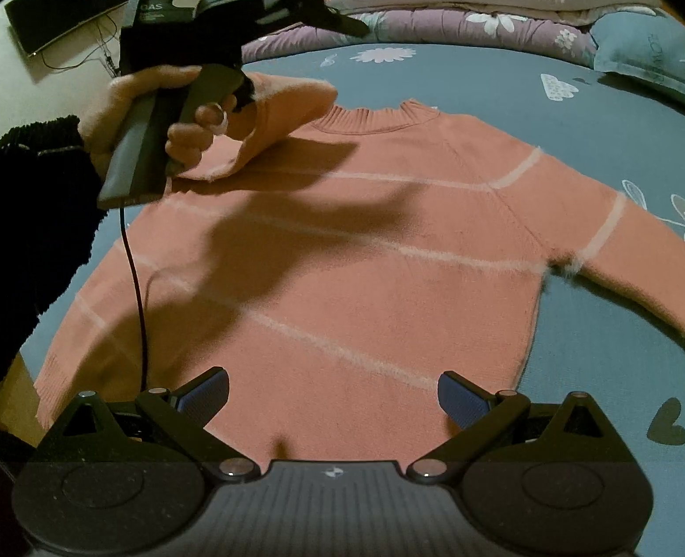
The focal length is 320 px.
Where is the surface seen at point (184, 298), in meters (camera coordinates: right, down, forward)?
(-0.136, 0.016, 0.260)

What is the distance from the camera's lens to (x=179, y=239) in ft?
1.035

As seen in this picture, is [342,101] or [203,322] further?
[342,101]

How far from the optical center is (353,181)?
0.294m

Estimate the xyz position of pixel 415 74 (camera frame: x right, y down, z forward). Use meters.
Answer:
(0.129, -0.357, 0.482)

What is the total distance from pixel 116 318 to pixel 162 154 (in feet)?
0.654

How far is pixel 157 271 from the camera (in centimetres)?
29.4

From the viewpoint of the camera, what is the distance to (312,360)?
0.653ft

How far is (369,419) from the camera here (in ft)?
0.552

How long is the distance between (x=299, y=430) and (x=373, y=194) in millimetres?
198

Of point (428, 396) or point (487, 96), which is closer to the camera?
point (428, 396)

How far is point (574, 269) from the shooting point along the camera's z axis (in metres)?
0.186

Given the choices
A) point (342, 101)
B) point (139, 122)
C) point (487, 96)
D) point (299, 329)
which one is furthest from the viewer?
point (342, 101)

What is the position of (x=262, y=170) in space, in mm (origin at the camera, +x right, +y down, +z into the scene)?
(-91, -125, 353)

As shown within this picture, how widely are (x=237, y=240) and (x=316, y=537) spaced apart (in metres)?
0.276

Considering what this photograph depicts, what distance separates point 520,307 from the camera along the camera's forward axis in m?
0.183

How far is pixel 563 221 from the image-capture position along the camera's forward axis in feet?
0.702

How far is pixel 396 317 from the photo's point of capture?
20.3 cm

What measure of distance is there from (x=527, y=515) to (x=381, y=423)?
0.136 m

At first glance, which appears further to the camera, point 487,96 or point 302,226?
point 487,96

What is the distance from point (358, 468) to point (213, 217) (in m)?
0.318

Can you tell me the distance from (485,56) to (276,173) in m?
0.544

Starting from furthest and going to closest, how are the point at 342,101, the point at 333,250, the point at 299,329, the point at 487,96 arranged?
the point at 342,101, the point at 487,96, the point at 333,250, the point at 299,329
